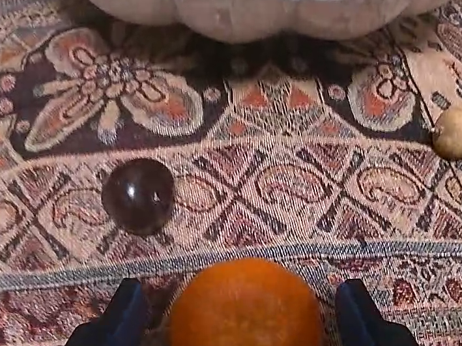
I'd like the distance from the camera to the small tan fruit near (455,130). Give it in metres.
0.156 metres

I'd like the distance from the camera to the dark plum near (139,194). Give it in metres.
0.138 metres

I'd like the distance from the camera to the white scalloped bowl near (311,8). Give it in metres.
0.140 metres

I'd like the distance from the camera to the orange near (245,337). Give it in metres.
0.100 metres

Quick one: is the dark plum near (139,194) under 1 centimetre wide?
no

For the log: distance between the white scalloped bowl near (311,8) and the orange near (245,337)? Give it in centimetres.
11.7 centimetres

